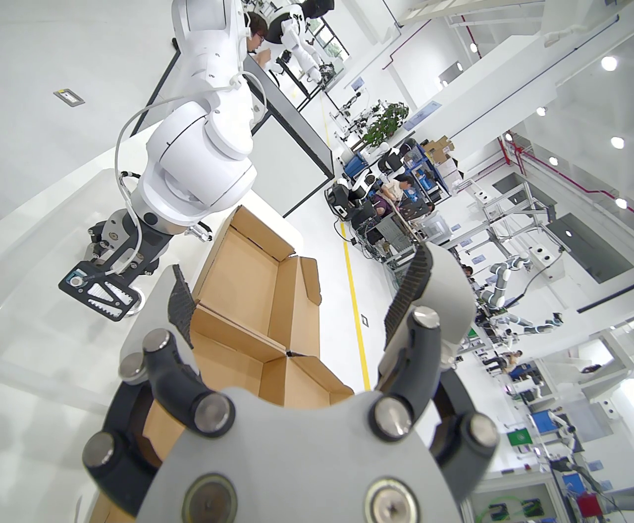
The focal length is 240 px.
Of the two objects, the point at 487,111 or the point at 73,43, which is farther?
the point at 487,111

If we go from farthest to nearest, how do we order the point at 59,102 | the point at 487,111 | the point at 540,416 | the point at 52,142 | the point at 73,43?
the point at 540,416, the point at 487,111, the point at 73,43, the point at 59,102, the point at 52,142

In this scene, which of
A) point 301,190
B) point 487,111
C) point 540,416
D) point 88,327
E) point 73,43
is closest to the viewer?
point 88,327

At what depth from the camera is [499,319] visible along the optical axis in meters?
3.651

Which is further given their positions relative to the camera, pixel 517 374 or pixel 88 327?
pixel 517 374

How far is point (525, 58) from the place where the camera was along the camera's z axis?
135.56 inches

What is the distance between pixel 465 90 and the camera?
12.741ft

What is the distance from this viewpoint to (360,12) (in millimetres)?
5454

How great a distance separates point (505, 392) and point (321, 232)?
6508mm

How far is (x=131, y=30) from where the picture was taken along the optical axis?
93.31 inches

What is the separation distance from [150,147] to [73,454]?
35.0cm

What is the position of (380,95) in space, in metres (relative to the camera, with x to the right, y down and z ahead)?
(1.969, -4.242, 6.279)

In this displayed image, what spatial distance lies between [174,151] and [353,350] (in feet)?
7.278

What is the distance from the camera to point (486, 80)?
371.1 cm

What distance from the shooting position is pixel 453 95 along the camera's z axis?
13.296ft

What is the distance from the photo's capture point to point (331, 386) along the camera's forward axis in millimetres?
571

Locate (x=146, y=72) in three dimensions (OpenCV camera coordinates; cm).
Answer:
(-156.2, -175.9, 222.6)

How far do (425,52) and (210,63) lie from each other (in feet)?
26.385

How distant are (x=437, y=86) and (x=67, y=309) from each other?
27.405 feet

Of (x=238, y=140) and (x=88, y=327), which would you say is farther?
(x=88, y=327)

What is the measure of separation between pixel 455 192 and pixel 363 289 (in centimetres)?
339.9

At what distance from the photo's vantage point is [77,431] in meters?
0.255

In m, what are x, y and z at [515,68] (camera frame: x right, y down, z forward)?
(3.425, -3.025, 3.549)
